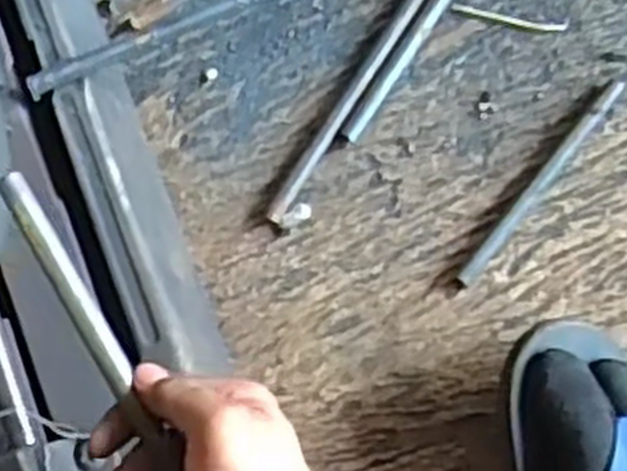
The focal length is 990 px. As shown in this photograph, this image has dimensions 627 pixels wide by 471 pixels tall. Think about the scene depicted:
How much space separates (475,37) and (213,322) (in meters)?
0.240

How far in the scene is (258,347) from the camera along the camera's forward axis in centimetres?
60.9

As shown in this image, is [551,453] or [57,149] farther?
[57,149]

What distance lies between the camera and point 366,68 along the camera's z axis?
616 mm

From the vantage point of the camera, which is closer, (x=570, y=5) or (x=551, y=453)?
(x=551, y=453)

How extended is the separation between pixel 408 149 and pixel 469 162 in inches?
1.51

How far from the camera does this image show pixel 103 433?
407 millimetres

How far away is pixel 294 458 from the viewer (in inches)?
15.22

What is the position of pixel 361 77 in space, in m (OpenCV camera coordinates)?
(0.030, -0.098, 0.615)

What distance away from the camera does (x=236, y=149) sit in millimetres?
631

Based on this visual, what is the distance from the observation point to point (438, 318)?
23.56 inches

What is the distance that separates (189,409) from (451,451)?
10.00 inches

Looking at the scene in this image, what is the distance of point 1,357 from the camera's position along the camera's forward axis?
1.724 ft

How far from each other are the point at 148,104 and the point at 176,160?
43 mm

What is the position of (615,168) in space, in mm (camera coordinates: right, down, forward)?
(180, -40, 599)

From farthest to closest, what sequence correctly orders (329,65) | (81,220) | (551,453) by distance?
(329,65)
(81,220)
(551,453)

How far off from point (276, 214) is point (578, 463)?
230 mm

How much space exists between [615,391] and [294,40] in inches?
11.40

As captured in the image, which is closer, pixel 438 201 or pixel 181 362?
pixel 181 362

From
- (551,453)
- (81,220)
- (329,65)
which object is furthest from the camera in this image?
(329,65)

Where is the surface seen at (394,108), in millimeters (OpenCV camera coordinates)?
(51, -80, 622)

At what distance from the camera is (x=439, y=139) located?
0.616 metres

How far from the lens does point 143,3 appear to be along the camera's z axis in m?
0.648
